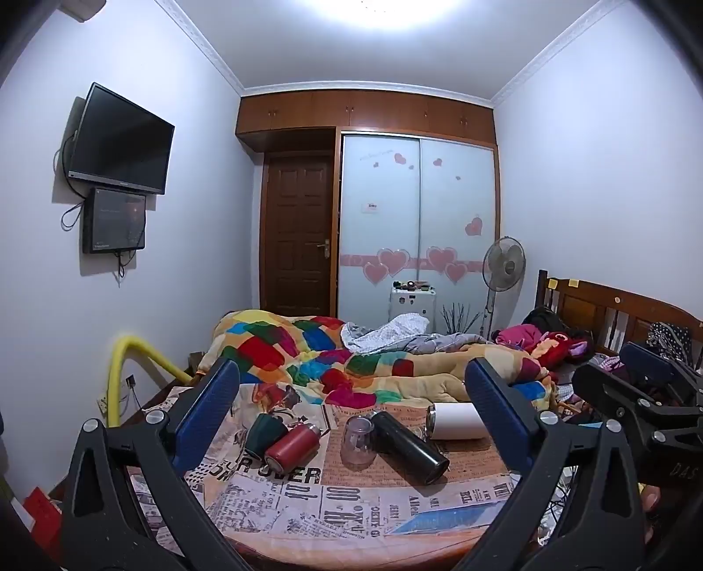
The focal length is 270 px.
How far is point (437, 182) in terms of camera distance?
2.25 meters

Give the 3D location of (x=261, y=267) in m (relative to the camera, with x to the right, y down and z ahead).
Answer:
(-1.049, -0.186, 3.013)

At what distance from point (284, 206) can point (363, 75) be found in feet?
5.47

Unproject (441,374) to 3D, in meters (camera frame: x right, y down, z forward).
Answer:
(0.319, 0.324, 0.892)

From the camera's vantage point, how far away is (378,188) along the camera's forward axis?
7.506 feet

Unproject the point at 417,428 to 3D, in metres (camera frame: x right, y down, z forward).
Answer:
(0.150, 0.334, 0.544)

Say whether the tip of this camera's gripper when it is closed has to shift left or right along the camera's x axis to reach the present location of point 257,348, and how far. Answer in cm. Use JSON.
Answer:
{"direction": "left", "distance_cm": 34.5}

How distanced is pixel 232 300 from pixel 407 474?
8.093 feet

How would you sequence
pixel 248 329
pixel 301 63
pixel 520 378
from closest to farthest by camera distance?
pixel 520 378, pixel 248 329, pixel 301 63

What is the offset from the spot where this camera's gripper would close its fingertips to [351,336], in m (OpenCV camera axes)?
(-0.002, 0.219, 1.153)

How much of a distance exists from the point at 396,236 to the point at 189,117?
1.97 meters

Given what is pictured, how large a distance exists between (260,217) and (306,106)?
1.36 m

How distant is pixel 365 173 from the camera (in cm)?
227.3

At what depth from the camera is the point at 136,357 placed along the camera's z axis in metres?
1.09

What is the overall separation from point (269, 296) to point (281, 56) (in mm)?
2536

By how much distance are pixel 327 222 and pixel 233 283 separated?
1193 millimetres

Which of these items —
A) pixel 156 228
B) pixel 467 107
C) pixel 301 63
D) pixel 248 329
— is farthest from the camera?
pixel 467 107

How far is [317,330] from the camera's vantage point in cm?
127.4

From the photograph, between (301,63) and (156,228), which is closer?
(156,228)

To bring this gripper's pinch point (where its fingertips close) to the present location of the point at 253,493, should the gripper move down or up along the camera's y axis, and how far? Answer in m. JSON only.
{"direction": "down", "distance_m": 0.338}

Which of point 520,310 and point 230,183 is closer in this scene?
point 520,310

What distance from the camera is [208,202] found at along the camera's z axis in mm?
1921

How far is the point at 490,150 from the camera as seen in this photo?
2.17 metres

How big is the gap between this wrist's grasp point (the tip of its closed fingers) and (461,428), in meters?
0.48

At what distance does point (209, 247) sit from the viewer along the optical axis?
2.01 m

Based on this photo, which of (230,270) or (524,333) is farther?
(230,270)

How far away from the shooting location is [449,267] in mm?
2346
